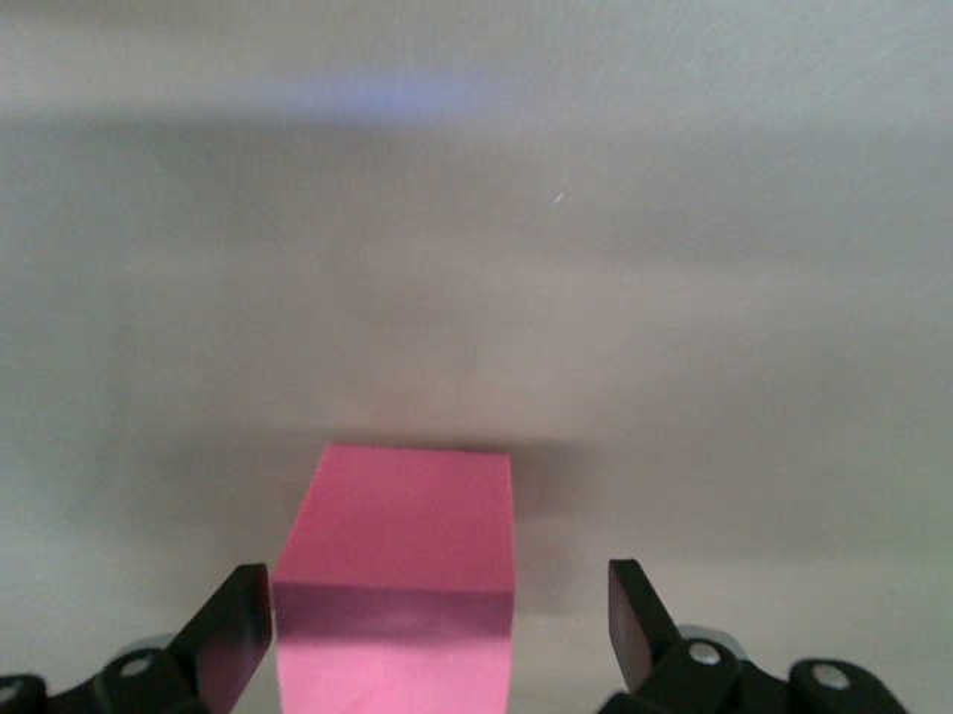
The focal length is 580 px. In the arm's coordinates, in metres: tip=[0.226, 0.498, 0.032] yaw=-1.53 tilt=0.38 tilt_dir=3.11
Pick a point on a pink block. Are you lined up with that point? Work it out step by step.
Pink block: at (392, 583)
Where the gripper would land: (442, 568)
Offset right in the picture: about -0.008 m
Offset up in the picture: about 0.023 m (measured in the arm's xy plane; from this camera angle, the point appears below the landing spot)
Picture right, in the arm's axes = (cos(yaw), sin(yaw)) = (cos(-1.53), sin(-1.53)) = (0.041, -0.999)
Picture up, in the arm's axes = (-sin(yaw), cos(yaw)) = (0.999, 0.041)
Move = offset right * picture right + offset up * picture up = -0.008 * (0.041, -0.999) + 0.023 * (0.999, 0.041) = (0.023, 0.009) m
Goal = tip + move = (0.226, 0.498) + (0.023, 0.009) = (0.249, 0.507) m
Distance to move = sqrt(0.023^2 + 0.009^2) = 0.025 m
Lined up (within 0.02 m)? 0.025 >= 0.02, so no
